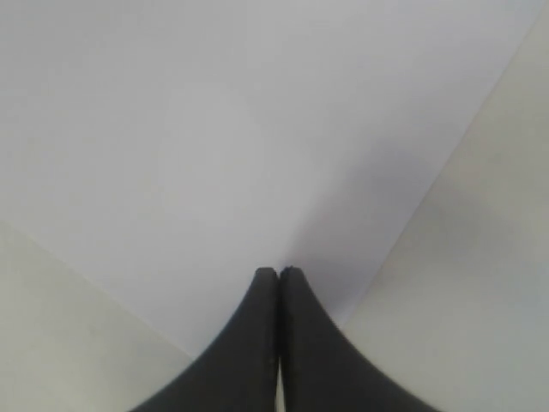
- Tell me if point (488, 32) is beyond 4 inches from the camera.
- yes
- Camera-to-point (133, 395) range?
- roughly 4.9 inches
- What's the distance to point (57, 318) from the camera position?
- roughly 5.2 inches
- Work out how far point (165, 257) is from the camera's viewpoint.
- roughly 5.3 inches
